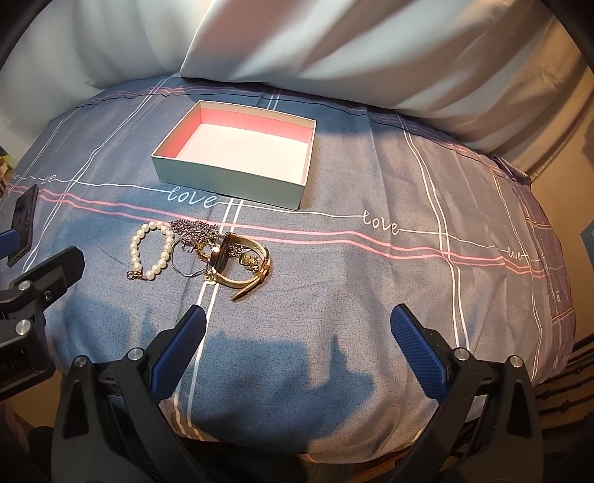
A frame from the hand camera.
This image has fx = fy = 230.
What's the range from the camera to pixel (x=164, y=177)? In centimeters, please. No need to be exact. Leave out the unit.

26

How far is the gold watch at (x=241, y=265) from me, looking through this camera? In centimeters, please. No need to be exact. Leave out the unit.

24

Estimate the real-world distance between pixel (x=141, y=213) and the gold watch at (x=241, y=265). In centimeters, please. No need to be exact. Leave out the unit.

15

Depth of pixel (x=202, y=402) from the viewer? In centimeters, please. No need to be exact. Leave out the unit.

15

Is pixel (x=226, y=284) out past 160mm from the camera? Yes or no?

Yes

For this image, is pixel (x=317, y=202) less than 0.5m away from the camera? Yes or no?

Yes

